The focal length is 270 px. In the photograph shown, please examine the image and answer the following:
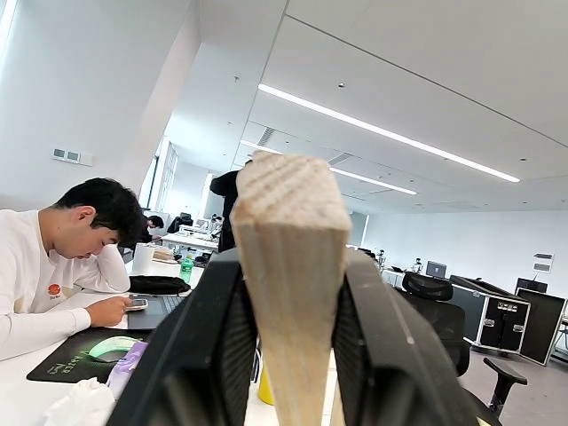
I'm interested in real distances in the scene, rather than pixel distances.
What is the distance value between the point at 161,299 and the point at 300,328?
3.764 feet

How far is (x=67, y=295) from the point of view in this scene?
93.7cm

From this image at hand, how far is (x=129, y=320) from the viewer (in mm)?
850

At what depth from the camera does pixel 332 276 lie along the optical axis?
6.6 cm

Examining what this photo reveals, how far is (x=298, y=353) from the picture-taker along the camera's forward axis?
0.278 feet

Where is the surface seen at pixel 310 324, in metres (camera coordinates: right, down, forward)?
(0.006, 0.026, 0.076)

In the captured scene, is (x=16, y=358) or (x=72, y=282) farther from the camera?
(x=72, y=282)

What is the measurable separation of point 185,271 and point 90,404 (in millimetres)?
997

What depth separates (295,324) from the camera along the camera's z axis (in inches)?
2.99

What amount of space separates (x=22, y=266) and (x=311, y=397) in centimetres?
87.5

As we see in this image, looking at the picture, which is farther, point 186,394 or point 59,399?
point 59,399

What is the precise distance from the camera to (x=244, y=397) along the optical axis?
0.073 metres

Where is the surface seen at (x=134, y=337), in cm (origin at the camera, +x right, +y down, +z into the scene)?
(-43.9, 29.7, 75.9)

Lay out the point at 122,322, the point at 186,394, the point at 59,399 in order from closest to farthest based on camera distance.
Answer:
the point at 186,394, the point at 59,399, the point at 122,322

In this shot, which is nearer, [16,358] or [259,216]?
[259,216]

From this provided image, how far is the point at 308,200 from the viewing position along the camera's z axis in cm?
6.5

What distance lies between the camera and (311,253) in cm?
6.3

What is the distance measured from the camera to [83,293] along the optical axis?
0.991 m

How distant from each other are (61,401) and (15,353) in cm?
23.5

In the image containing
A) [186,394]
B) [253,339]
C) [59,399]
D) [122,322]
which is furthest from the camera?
[122,322]

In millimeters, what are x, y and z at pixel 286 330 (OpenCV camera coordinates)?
(-1, 29, 78)

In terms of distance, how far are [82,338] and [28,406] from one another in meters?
0.271

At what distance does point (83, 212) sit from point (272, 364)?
37.05 inches
